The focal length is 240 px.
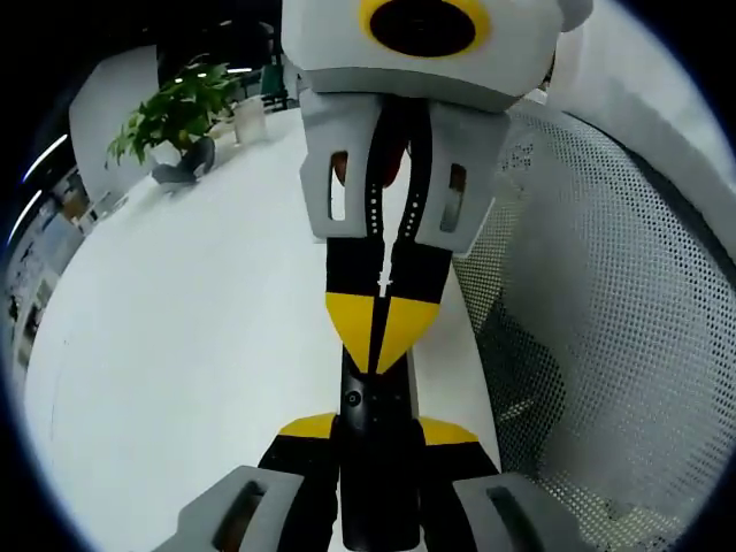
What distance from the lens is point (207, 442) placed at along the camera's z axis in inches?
4.29

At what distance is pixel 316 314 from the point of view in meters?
0.176

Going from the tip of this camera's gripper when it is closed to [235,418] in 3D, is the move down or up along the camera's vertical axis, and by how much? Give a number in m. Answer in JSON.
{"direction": "down", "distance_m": 0.030}

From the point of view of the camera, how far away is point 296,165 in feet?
1.204

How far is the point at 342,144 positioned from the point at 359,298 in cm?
6.8

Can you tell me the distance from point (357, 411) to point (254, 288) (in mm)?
139

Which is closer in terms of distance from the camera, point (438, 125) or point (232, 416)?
point (438, 125)

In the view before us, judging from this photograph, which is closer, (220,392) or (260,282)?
(220,392)

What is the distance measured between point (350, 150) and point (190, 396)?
189mm

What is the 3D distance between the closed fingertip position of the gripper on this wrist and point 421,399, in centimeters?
3.1

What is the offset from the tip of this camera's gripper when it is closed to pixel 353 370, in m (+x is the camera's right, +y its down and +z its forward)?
(-0.013, -0.006, 0.012)

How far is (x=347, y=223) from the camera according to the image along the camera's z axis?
0.320 ft

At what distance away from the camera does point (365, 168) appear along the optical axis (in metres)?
0.086

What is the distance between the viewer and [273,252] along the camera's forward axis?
21.9 centimetres

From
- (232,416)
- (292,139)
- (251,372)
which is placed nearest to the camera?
(232,416)

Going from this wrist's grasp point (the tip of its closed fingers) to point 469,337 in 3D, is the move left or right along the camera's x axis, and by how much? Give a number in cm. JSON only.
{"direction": "right", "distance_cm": 6.5}

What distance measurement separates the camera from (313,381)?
144 mm

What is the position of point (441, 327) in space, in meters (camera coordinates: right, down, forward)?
(0.043, 0.023, 0.167)

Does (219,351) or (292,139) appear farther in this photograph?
(292,139)

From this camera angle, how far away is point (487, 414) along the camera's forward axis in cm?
12.6

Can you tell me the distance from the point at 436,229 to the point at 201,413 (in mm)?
186

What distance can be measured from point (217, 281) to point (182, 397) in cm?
11.5

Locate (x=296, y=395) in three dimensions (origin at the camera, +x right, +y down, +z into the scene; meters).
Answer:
(-0.053, 0.063, 0.138)

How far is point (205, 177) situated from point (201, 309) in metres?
0.415

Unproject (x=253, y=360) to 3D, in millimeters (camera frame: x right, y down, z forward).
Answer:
(-89, 47, 151)

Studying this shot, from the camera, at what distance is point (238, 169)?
0.387m

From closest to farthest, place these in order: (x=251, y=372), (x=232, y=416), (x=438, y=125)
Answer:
(x=438, y=125)
(x=232, y=416)
(x=251, y=372)
